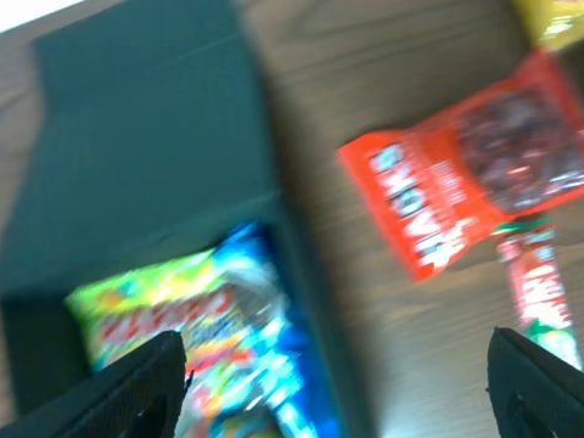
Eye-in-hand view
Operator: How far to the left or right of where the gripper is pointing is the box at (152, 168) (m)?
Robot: Approximately 0.12 meters left.
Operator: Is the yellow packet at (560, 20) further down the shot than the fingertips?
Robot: No.
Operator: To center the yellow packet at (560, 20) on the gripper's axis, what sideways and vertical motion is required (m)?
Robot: Shift 0.16 meters right and 0.08 meters up.
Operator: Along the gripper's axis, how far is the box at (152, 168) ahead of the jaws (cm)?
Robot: 19 centimeters.
